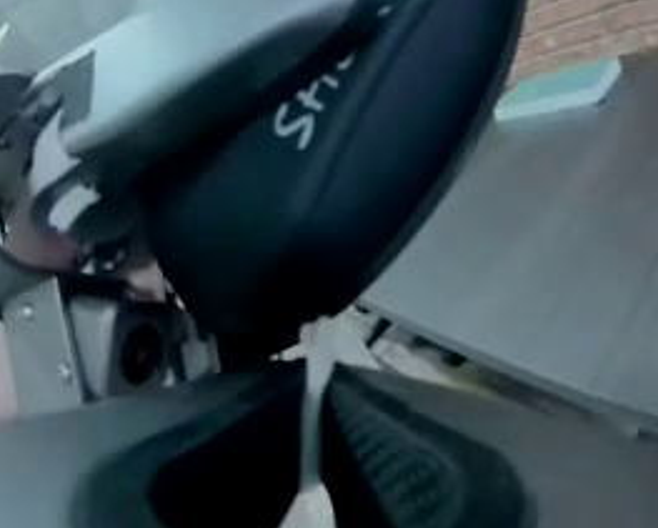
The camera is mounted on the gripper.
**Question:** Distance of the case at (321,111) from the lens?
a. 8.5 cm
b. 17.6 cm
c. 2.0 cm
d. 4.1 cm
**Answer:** a

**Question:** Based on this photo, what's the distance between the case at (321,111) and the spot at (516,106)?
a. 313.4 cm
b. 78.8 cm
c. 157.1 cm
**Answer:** b

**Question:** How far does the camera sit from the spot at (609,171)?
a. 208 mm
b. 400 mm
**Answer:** b

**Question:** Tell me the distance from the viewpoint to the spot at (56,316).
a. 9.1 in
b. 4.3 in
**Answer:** b

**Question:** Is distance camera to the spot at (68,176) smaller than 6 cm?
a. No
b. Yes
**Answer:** a

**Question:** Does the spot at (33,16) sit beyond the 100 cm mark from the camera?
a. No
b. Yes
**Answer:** b

